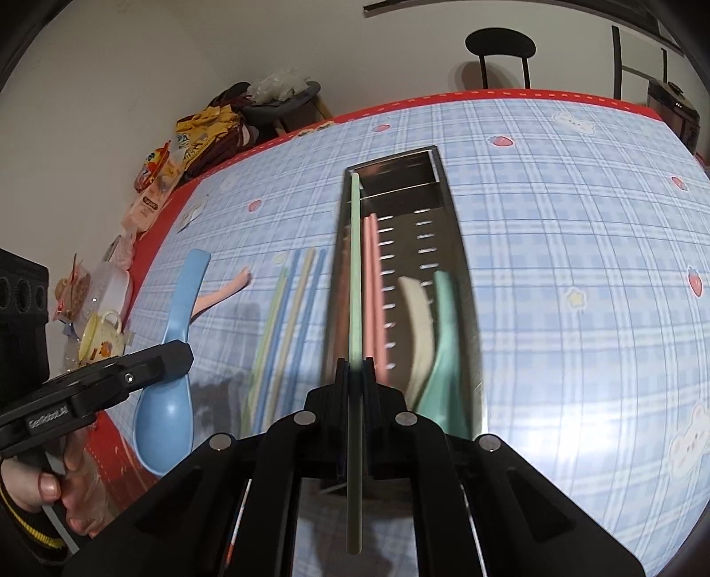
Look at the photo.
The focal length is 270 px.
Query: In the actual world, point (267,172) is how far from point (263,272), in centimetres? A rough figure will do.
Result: 23 cm.
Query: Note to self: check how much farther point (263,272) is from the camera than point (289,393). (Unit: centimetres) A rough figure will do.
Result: 9 cm.
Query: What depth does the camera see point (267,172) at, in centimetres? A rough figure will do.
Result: 43 cm.
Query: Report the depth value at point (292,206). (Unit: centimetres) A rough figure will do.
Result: 34 cm.
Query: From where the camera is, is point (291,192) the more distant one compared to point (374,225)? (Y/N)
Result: Y.
